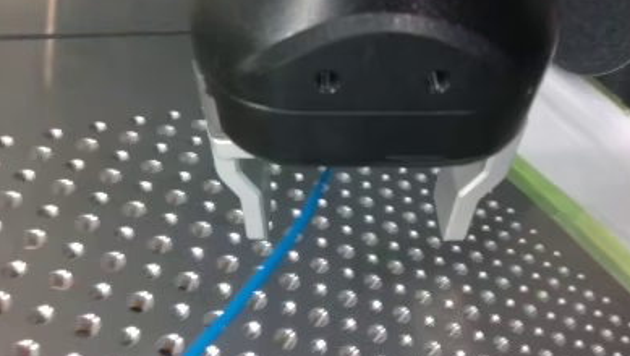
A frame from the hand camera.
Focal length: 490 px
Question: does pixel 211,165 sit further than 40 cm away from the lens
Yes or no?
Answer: No.

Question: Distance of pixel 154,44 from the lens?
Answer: 30 cm.

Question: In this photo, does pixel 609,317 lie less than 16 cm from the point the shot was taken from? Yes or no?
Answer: No.

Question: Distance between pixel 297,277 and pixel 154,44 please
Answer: 17 cm.

